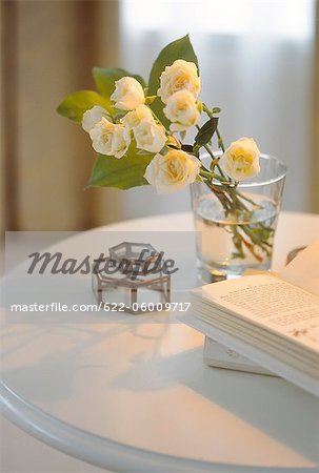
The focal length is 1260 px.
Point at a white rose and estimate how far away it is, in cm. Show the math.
Position in the image: (172, 170)
Edge pixels: (145, 178), (199, 163)
Span in pixels = √((199 - 145)² + (178 - 163)²) = 56 px
Real span ≈ 4.2 cm
Depth = focal length · real span / span in pixels = 1260 · 4.2 / 56 = 94.5 cm
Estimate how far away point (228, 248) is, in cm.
109.3
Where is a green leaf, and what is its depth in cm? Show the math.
Position in the image: (162, 63)
Edge pixels: (153, 110), (186, 35)
Span in pixels = √((186 - 153)² + (110 - 35)²) = 82 px
Real span ≈ 7.1 cm
Depth = focal length · real span / span in pixels = 1260 · 7.1 / 82 = 109.1 cm
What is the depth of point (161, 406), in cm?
92.0
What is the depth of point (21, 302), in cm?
108.5
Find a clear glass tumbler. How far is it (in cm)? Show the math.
Position in the image: (238, 224)
Edge pixels: (207, 281), (270, 156)
Span in pixels = √((270 - 207)² + (281 - 156)²) = 140 px
Real span ≈ 12.1 cm
Depth = focal length · real span / span in pixels = 1260 · 12.1 / 140 = 108.9 cm
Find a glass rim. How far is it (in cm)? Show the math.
Position in the image: (256, 177)
Edge pixels: (201, 161), (285, 173)
Span in pixels = √((285 - 201)² + (173 - 161)²) = 85 px
Real span ≈ 7.5 cm
Depth = focal length · real span / span in pixels = 1260 · 7.5 / 85 = 111.2 cm
